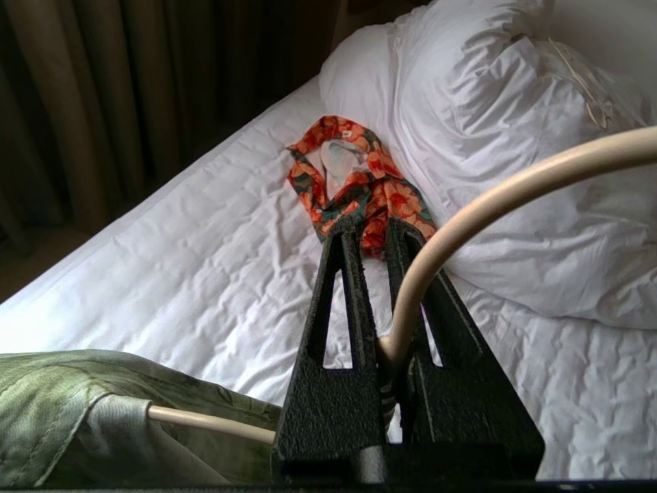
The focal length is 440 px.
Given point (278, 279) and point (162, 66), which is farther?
point (162, 66)

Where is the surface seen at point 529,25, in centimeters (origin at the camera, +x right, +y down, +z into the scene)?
(41.4, -45.4, 89.5)

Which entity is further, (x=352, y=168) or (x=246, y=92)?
(x=246, y=92)

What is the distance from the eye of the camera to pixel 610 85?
3.299ft

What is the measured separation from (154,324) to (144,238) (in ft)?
0.644

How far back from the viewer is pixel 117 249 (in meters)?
0.853

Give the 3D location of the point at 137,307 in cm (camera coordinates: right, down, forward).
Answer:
(-33.6, 10.8, 78.3)

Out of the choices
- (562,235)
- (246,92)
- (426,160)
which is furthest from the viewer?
(246,92)

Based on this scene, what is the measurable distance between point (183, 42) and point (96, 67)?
340 mm

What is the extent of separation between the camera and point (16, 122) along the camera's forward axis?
141.1cm

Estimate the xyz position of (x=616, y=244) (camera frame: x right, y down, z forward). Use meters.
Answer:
(0.552, -0.003, 0.828)

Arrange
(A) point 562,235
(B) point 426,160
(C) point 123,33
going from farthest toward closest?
(C) point 123,33, (B) point 426,160, (A) point 562,235

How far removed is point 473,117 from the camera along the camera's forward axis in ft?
2.811

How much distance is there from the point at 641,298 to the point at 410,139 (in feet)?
1.876

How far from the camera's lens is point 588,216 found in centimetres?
82.2

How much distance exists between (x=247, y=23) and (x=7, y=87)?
86.5 centimetres

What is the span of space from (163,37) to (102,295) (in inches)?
41.50

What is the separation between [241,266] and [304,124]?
49.3 cm

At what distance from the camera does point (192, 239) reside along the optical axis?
35.28 inches

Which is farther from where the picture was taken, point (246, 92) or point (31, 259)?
point (246, 92)

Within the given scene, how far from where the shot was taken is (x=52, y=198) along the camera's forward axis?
1.612 m

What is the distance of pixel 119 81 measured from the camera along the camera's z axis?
56.93 inches

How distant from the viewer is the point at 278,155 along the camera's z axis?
3.585 ft
